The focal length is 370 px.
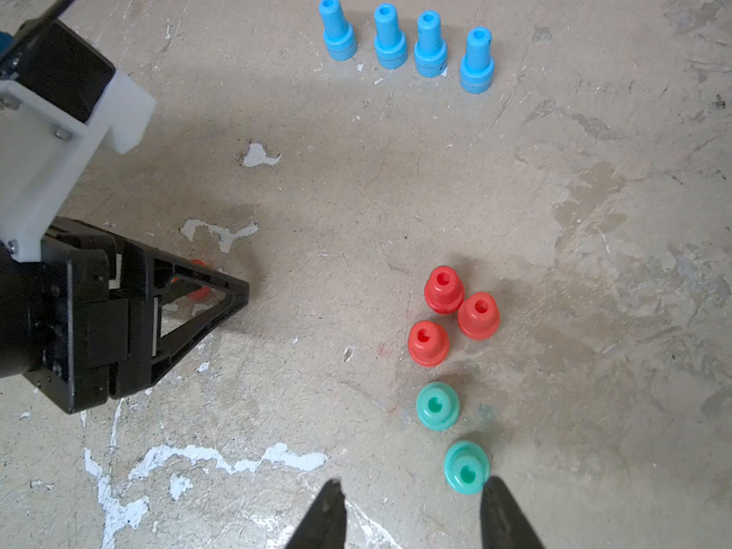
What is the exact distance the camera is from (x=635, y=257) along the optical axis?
9.05 inches

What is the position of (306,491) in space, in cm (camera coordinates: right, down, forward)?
(-3.5, 12.3, 23.1)

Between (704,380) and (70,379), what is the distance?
32.4 centimetres

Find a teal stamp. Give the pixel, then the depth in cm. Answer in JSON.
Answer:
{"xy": [465, 466], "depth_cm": 18.8}

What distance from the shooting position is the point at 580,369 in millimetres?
217

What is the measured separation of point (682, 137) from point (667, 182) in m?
0.037

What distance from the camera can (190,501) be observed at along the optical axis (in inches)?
9.62

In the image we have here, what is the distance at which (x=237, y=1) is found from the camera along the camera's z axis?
1.246 ft

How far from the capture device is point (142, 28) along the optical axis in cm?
39.1

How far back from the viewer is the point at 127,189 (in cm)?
33.2

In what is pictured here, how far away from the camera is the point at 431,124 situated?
0.294 m

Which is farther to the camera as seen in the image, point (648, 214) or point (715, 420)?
point (648, 214)

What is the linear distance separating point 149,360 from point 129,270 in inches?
1.64

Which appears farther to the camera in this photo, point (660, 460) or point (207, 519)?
point (207, 519)

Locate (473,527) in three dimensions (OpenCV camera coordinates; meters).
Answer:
(0.062, 0.135, 0.205)

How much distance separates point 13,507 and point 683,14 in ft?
1.931

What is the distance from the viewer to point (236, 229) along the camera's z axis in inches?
11.79

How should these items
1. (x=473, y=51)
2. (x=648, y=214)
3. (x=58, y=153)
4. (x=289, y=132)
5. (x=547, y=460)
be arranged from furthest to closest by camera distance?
(x=289, y=132)
(x=473, y=51)
(x=648, y=214)
(x=547, y=460)
(x=58, y=153)
